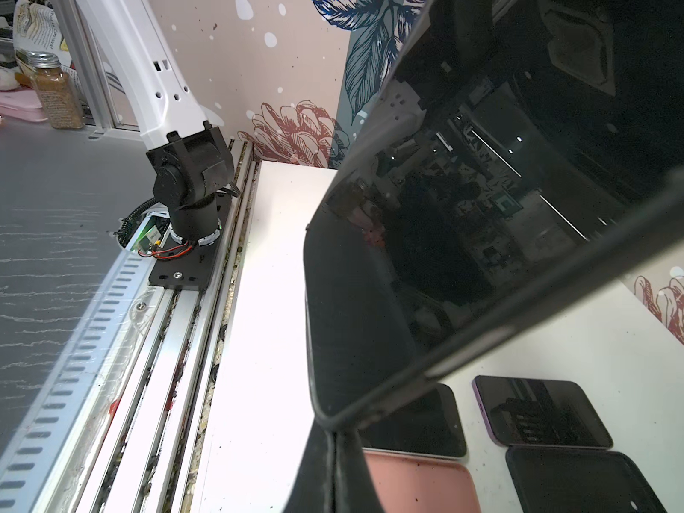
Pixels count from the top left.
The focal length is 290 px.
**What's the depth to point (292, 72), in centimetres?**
58.6 cm.

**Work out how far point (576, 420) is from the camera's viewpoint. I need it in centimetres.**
34.7 cm.

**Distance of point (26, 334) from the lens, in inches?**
11.5 in.

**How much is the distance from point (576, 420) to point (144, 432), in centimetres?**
46.4 cm.

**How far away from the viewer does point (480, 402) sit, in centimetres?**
34.2 cm.

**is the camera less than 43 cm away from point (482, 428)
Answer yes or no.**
Yes.

